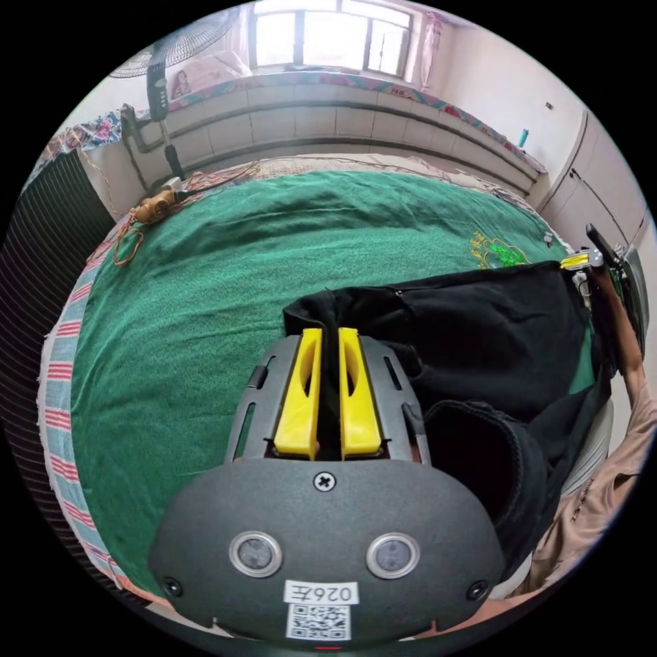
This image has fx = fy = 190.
the point at (202,199) distance from viewpoint (cm):
28.1
spatial distance the point at (448,214) to the point at (428,183) (cm):
12.9
the point at (448,214) depth (from camera) (cm):
31.0
depth at the point at (185,443) (cm):
14.3
